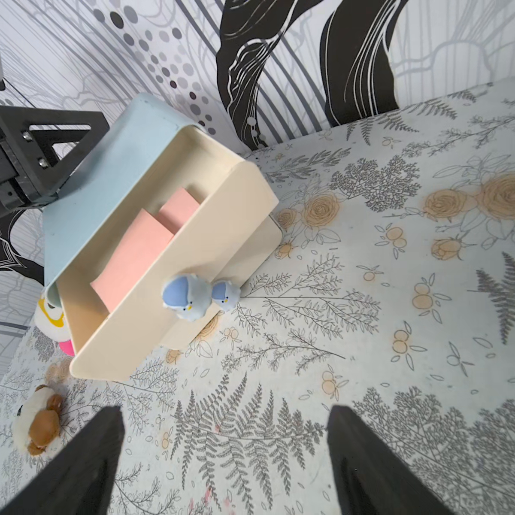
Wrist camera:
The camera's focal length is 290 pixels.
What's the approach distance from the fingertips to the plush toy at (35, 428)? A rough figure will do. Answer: 19 cm
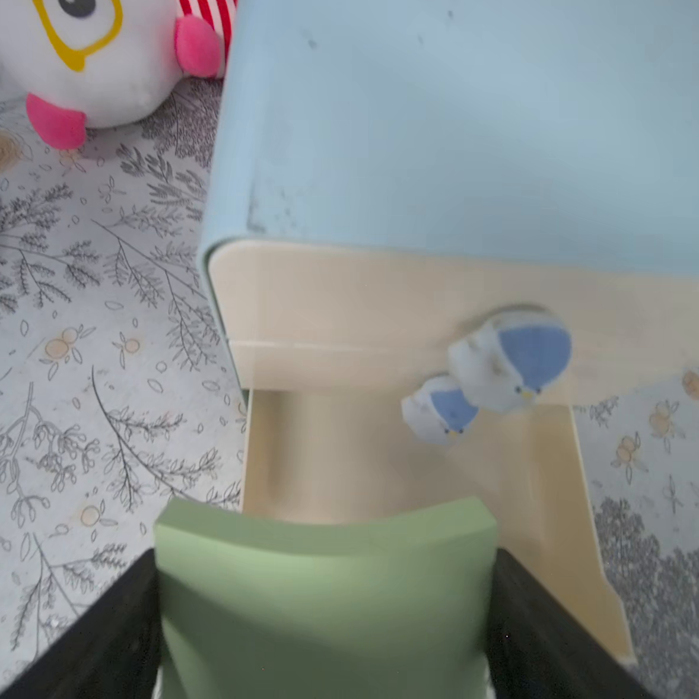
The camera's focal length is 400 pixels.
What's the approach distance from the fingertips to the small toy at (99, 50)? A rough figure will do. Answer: 23 cm
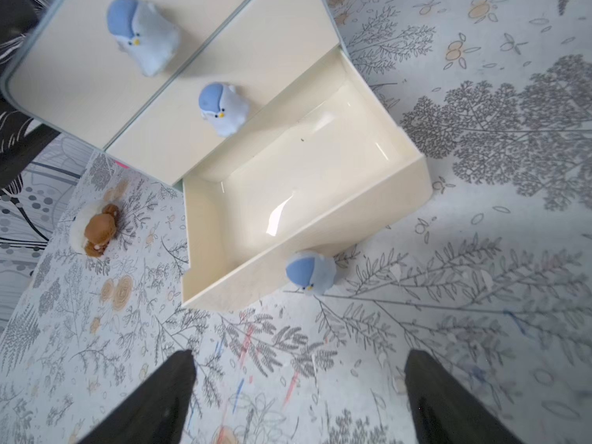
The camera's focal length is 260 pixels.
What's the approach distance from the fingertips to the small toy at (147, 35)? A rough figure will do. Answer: 9 cm
